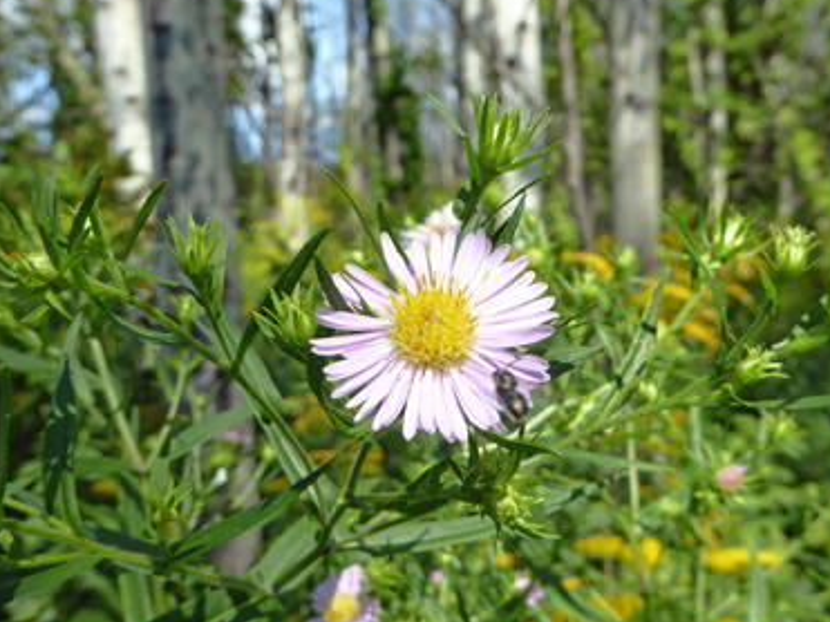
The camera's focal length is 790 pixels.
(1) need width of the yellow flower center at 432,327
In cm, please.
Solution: 1.2 cm
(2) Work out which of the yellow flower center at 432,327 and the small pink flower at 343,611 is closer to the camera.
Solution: the yellow flower center
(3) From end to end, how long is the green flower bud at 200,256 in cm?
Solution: 1.2 cm
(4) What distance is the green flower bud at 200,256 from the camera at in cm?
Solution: 9.8 cm
